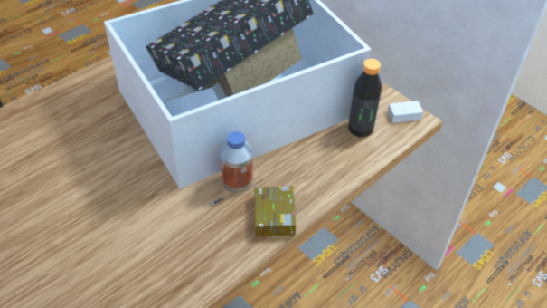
which is nearer, the bottle @ (x=237, y=163) or pixel (x=326, y=234)
the bottle @ (x=237, y=163)
Find the depth of the box @ (x=230, y=32). Roughly is fine. Say it as you would aloud.
one thousand thirty-seven millimetres
Relative to the camera, is pixel (x=46, y=84) farther off than pixel (x=163, y=110)? Answer yes or no.
yes
Is pixel (x=164, y=46) nearer than 700 millimetres to the camera or not? Answer yes or no.
no
